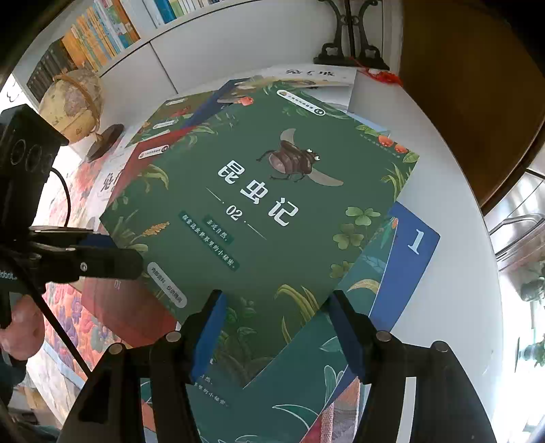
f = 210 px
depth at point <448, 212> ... 14.6 centimeters
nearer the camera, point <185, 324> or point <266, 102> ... point <185, 324>
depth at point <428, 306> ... 12.1 centimeters
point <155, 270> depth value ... 12.6 centimeters
